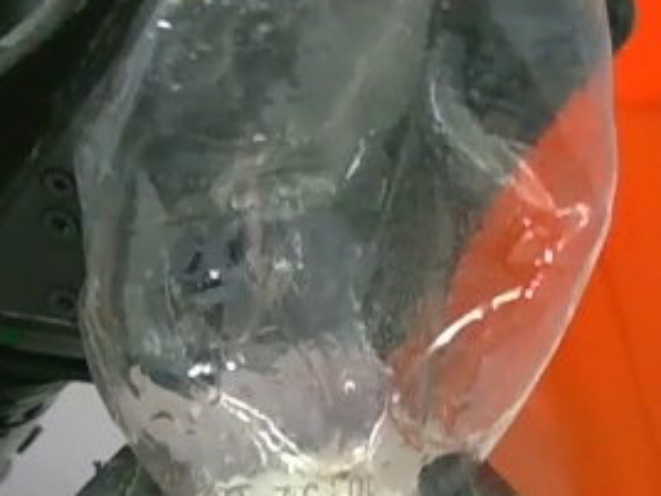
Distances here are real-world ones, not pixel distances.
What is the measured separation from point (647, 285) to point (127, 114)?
474mm

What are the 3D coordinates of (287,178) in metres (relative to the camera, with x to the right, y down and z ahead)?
(-0.004, -0.006, 0.101)

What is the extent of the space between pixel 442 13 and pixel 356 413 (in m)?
0.04

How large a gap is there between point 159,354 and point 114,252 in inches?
0.44

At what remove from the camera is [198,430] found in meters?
0.10

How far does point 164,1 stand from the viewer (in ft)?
0.35

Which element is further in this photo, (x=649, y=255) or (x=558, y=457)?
(x=558, y=457)

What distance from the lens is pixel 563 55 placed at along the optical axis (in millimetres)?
108

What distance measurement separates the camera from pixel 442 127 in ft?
0.34

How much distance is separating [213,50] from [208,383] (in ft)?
0.10

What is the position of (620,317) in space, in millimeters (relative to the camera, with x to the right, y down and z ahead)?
(147, 36, 543)

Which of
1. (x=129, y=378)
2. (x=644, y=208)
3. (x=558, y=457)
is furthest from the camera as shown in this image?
(x=558, y=457)

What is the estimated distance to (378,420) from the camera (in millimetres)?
104

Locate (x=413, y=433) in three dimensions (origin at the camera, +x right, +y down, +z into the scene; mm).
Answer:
(8, 19, 107)

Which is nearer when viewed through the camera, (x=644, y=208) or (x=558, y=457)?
(x=644, y=208)

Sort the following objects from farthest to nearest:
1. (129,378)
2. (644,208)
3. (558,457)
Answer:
(558,457)
(644,208)
(129,378)

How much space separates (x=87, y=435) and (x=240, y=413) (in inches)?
26.75

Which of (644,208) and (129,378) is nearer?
(129,378)

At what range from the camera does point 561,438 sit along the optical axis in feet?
1.91

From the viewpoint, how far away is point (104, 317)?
11.0 cm

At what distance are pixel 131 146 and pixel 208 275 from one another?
1.6cm

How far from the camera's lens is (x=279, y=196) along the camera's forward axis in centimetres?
10.1

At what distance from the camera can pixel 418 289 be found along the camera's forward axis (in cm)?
10.6
